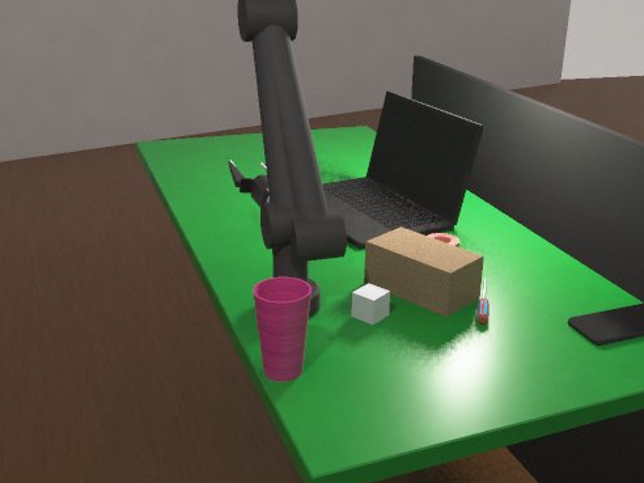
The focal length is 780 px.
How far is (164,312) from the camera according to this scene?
2.544 m

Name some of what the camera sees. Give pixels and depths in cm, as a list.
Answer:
- cup (282,325): 93.1 cm
- laptop (409,173): 155.3 cm
- block (371,304): 109.3 cm
- phone (622,323): 108.9 cm

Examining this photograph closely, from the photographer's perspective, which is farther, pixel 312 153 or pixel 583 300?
pixel 583 300

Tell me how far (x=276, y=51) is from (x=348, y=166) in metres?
0.730

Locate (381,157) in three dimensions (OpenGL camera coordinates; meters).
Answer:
(0.126, 0.178, -1.636)

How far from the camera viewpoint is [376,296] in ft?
3.605

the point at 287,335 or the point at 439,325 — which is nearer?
the point at 287,335

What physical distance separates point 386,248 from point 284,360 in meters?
0.295

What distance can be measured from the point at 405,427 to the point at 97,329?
1742 millimetres

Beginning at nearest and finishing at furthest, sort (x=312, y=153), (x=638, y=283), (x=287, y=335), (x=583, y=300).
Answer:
(x=287, y=335), (x=312, y=153), (x=583, y=300), (x=638, y=283)

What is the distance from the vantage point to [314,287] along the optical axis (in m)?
1.134

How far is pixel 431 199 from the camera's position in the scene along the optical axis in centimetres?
149.0

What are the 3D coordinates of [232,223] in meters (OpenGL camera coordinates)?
(-0.164, 0.034, -1.454)

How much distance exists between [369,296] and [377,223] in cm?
35.2

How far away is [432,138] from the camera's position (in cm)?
149.4

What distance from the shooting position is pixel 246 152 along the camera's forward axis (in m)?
1.873

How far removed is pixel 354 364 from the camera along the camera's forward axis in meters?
1.007

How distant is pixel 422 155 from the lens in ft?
4.986
